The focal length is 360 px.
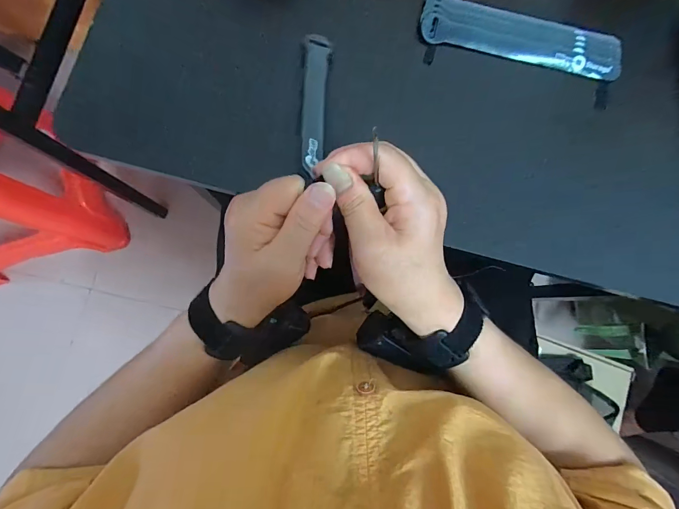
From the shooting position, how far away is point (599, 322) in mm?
915

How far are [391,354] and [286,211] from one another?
5.77 inches

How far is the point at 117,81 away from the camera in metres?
0.443

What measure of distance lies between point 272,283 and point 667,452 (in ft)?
3.794

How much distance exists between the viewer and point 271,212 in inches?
9.28

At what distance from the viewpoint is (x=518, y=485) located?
0.645 feet

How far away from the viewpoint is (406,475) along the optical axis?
0.200 metres

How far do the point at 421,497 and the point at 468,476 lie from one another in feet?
0.102

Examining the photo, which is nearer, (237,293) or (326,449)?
(326,449)

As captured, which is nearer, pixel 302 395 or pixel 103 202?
pixel 302 395

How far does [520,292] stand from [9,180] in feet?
3.192

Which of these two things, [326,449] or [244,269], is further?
[244,269]

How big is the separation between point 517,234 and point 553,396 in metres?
0.320

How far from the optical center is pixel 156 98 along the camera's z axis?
18.97 inches

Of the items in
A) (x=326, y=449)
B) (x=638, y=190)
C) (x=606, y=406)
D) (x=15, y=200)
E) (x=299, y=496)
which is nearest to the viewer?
(x=299, y=496)

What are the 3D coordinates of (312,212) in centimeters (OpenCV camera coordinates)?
(-1.7, -2.8, 23.3)

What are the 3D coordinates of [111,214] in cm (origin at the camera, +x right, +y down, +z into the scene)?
(-59.5, -10.5, 93.5)

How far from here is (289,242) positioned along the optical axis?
23.7 centimetres

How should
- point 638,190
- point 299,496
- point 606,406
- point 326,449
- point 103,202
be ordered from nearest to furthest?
point 299,496 < point 326,449 < point 638,190 < point 606,406 < point 103,202

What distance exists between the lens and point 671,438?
1.025 meters

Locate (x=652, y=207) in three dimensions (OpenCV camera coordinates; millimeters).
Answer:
(364, -55, 407)

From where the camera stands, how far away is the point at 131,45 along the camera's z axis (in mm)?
437

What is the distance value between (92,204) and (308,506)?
953 millimetres
